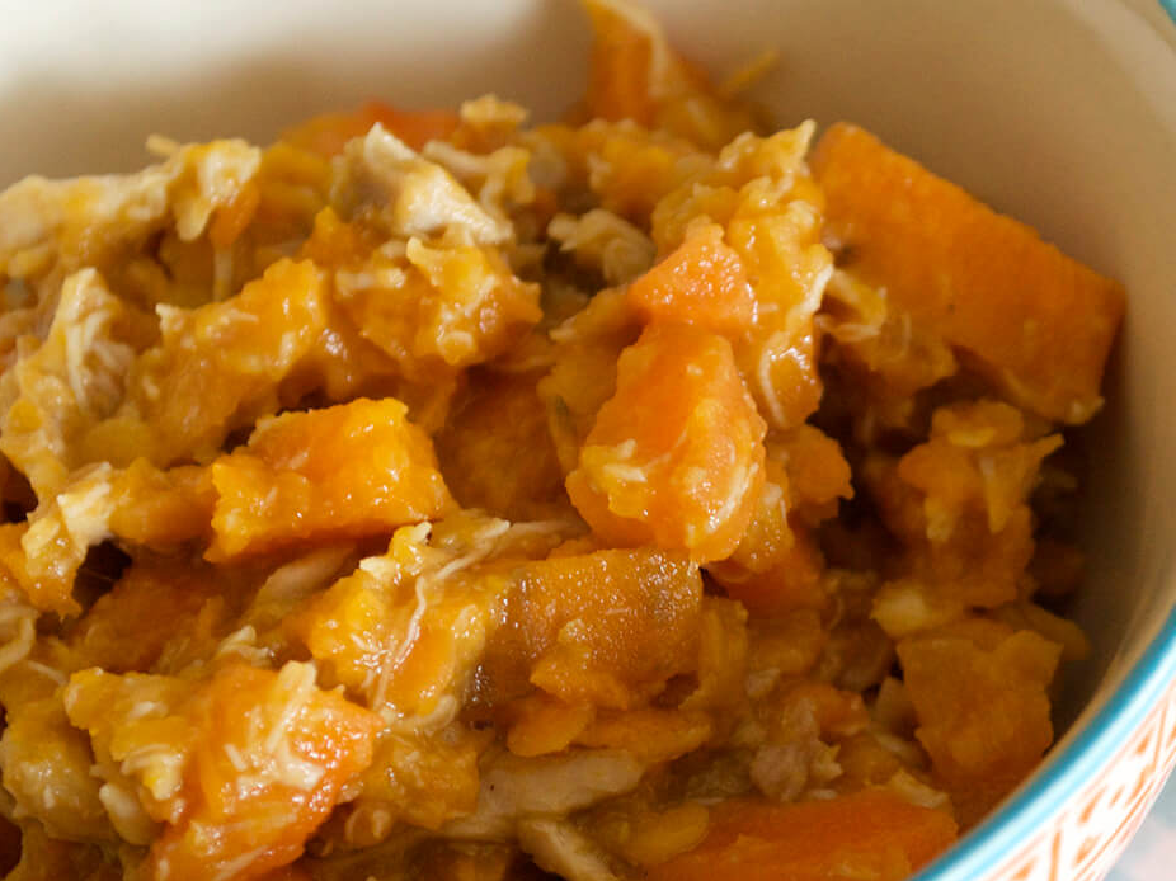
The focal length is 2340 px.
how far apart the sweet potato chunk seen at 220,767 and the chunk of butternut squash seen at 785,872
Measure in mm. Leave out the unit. 48
